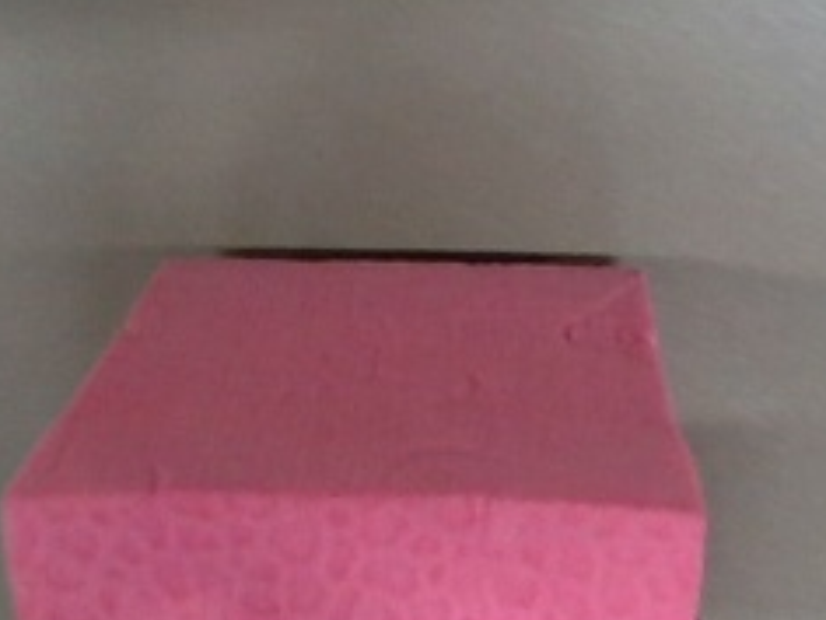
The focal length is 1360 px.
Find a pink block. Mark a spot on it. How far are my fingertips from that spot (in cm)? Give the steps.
Where the fingertips would meet: pixel (384, 604), depth ~ 16.4 cm
Pink block: pixel (362, 523), depth ~ 10.9 cm
Forward = object depth - fingertip depth = 10.9 - 16.4 = -5.5 cm
Right of the fingertips ~ 0.2 cm
Down from the fingertips ~ -2.7 cm
Straight-line distance = sqrt(forward**2 + right**2 + down**2) = sqrt((-5.5)**2 + 0.2**2 + (-2.7)**2) = 6.1 cm
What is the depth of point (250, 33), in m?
0.17
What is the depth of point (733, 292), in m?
0.17
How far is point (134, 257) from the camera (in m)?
0.17
